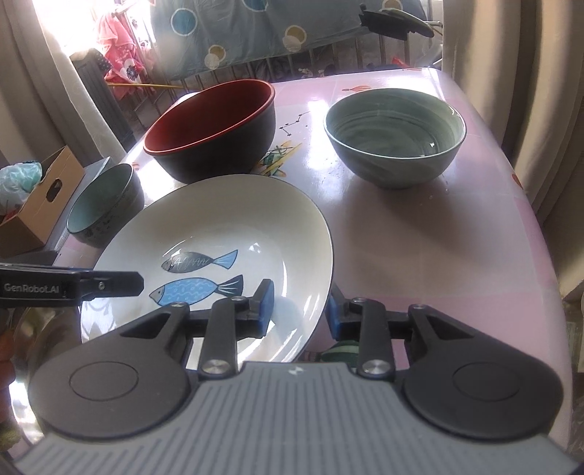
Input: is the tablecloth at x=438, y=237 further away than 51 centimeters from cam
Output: No.
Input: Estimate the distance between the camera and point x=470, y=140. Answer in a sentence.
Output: Relative to the camera, point x=470, y=140 sits at a depth of 27.9 centimeters.
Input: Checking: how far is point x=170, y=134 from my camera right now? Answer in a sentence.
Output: From the viewpoint of this photo, point x=170, y=134 is 31.3 centimeters away.
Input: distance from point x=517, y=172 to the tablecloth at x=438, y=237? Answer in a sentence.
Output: The real-world distance between point x=517, y=172 and the tablecloth at x=438, y=237 is approximately 52.2 centimeters.
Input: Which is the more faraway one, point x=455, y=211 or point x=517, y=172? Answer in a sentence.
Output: Between point x=517, y=172 and point x=455, y=211, the one that lies farther from the camera is point x=517, y=172.
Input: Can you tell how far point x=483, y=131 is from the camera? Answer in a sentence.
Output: The picture puts point x=483, y=131 at a depth of 28.7 centimeters.
